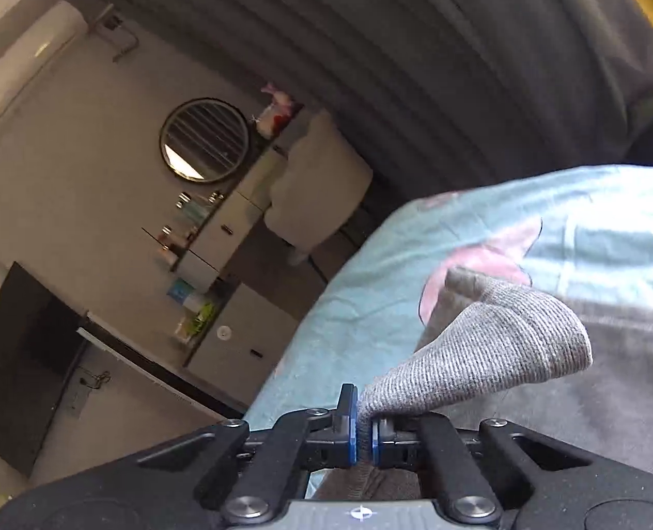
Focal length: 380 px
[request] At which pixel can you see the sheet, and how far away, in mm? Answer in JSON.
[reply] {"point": [615, 223], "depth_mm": 242}
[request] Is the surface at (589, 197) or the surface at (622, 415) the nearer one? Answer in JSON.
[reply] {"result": "surface at (622, 415)"}
